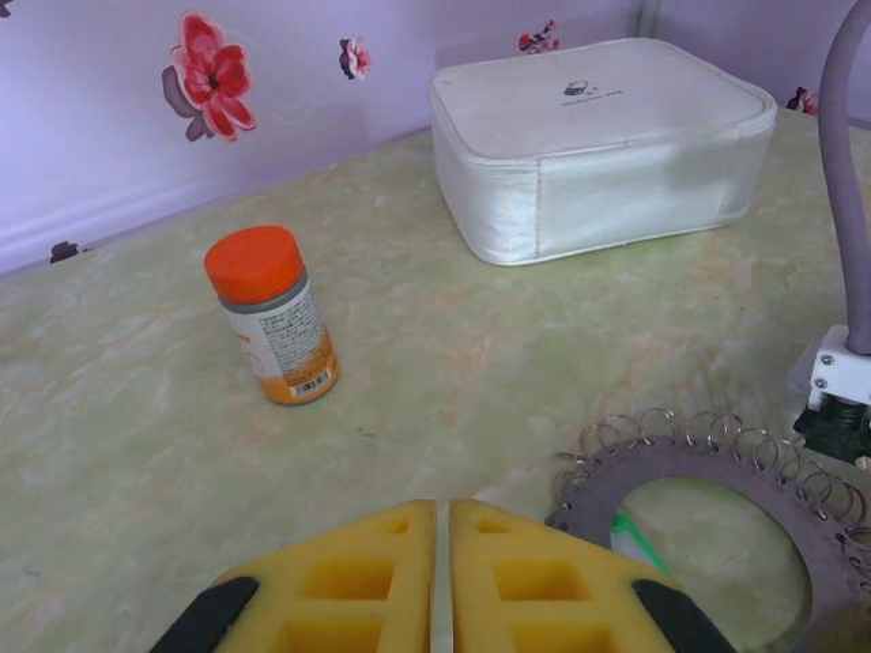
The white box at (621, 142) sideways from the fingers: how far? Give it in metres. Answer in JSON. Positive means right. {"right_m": 0.128}
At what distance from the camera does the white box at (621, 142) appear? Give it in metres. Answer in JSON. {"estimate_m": 0.391}
